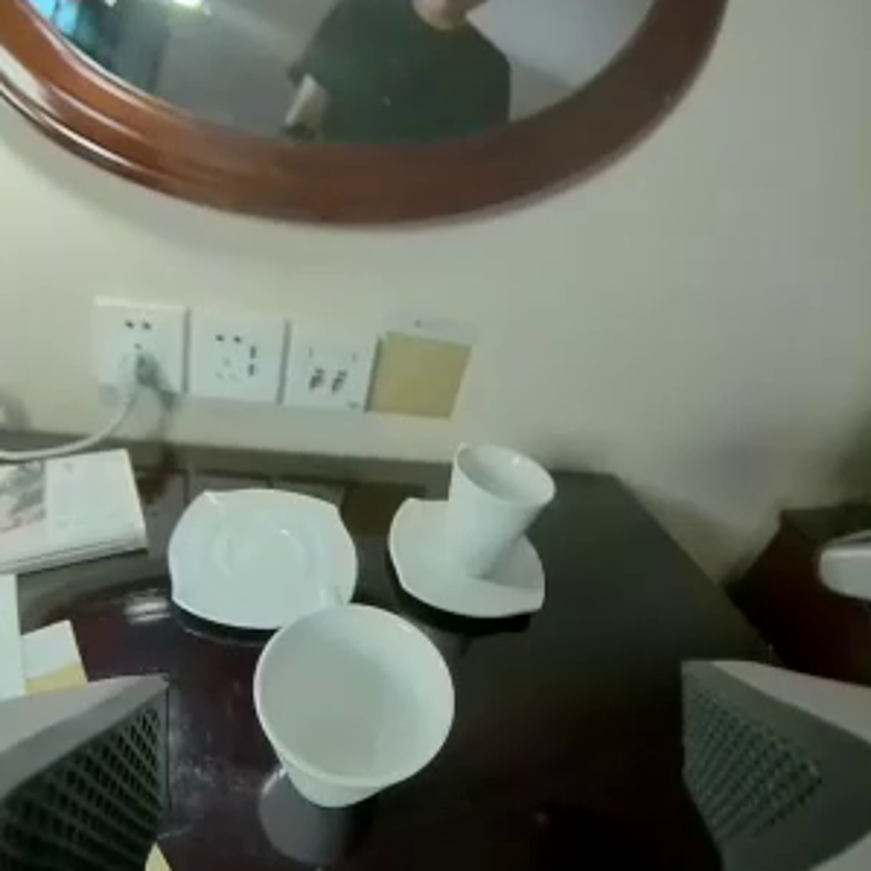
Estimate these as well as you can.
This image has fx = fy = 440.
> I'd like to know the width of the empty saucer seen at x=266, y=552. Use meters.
0.142
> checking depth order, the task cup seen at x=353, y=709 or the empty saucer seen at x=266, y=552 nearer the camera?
task cup
